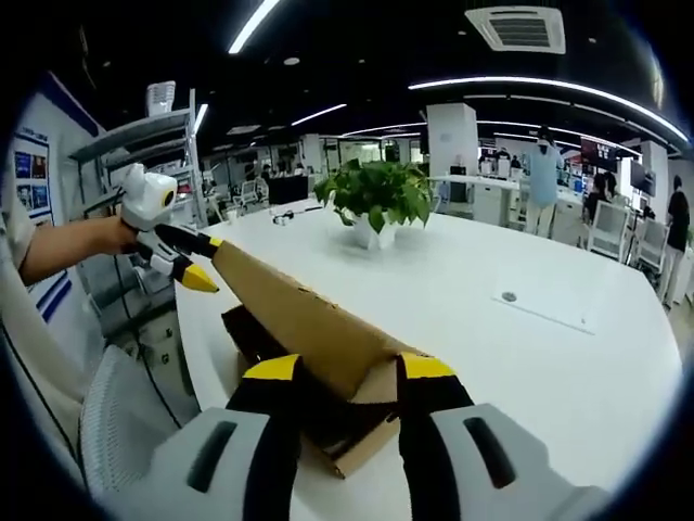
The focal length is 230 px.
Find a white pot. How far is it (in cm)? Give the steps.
Pixel: (370, 239)
Edges: (355, 232), (395, 232)
Size in the image = 395 − 355 = 40 px
Physical size ≈ 13.4 cm
Distance from the camera = focal length × physical size ÷ size in the image = 230 × 13.4 ÷ 40 = 77.0 cm
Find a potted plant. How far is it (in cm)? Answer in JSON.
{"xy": [380, 195], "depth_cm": 63.5}
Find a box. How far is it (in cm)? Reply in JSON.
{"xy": [348, 353], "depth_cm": 10.7}
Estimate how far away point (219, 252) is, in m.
0.294
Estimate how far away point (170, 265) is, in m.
0.207
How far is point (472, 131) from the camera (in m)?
4.331
